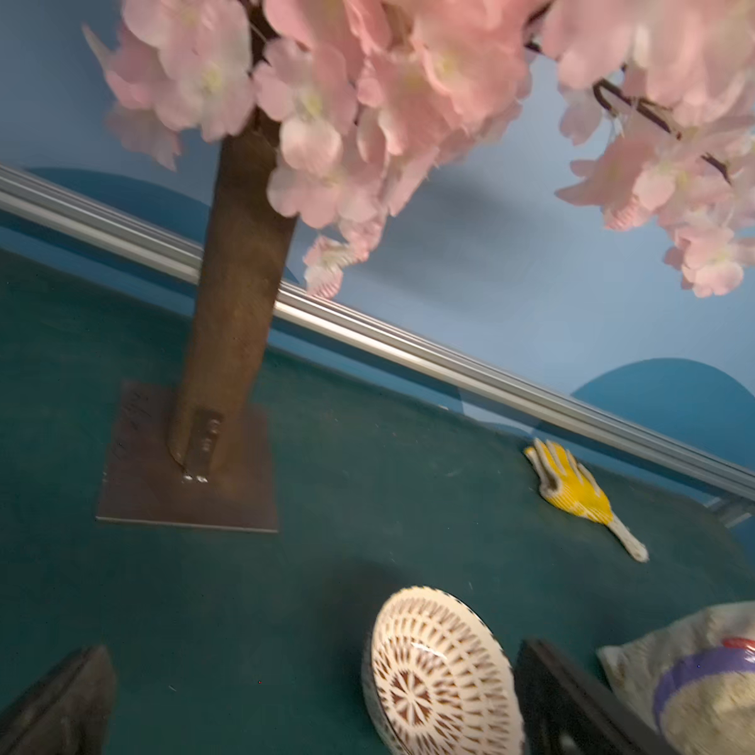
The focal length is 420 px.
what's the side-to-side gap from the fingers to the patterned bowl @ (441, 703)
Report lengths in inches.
right: 3.5
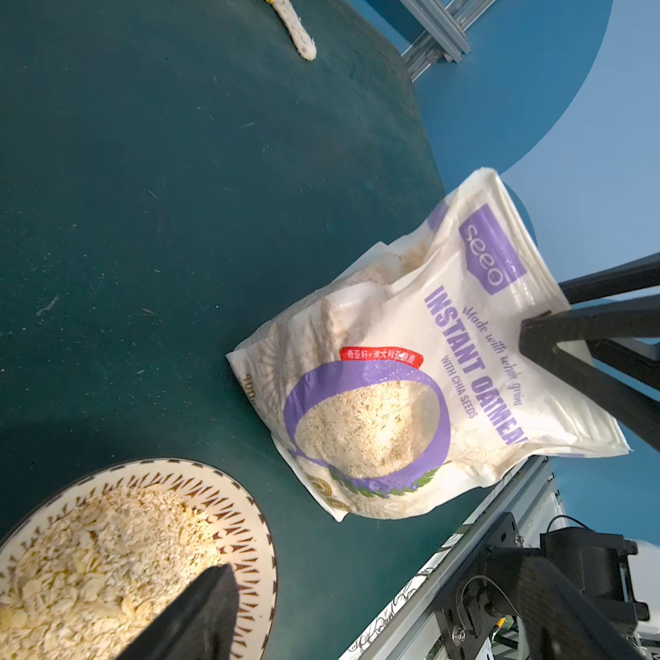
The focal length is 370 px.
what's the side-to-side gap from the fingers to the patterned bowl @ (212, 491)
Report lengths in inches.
left: 3.2
